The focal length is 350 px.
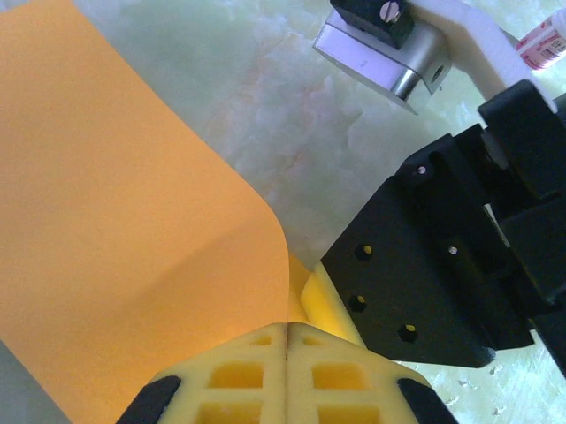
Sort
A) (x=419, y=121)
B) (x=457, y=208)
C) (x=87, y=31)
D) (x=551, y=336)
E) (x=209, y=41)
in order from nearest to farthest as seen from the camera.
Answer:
(x=551, y=336) < (x=457, y=208) < (x=87, y=31) < (x=209, y=41) < (x=419, y=121)

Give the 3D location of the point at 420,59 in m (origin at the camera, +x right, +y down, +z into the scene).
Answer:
(0.043, -0.047, 0.108)

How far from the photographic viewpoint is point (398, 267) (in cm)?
10.5

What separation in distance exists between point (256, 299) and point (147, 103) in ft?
0.330

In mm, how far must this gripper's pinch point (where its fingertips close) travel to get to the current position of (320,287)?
29

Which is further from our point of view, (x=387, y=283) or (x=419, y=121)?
(x=419, y=121)

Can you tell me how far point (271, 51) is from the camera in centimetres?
19.2

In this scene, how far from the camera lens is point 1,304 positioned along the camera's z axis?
0.388 feet

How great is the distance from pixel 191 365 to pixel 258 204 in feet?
0.319

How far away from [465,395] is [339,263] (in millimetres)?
108

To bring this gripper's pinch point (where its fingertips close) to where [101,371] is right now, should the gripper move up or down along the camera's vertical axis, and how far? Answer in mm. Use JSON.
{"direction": "down", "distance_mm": 26}

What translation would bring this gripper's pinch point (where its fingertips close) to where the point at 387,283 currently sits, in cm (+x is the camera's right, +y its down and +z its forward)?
(3.1, -0.7, 1.3)

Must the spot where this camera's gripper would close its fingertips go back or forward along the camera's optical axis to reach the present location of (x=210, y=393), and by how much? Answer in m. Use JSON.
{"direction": "back", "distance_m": 0.036}

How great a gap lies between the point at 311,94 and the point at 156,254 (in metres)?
0.118

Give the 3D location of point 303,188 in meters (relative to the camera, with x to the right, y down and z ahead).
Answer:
(0.010, -0.011, 0.171)

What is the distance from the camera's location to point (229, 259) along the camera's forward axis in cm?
14.7

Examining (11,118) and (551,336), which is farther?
(11,118)

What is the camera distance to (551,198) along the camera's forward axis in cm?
6.7

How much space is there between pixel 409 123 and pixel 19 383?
0.714ft

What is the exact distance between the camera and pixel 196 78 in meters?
0.172

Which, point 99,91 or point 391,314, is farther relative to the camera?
point 99,91

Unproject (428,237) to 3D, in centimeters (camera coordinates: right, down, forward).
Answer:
(4.3, 0.8, 10.4)

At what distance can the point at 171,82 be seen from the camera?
16.7 centimetres

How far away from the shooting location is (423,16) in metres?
0.102

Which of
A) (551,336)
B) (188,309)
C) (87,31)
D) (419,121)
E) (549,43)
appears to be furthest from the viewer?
(549,43)

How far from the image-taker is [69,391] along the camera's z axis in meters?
0.117

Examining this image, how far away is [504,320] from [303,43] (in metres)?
0.173
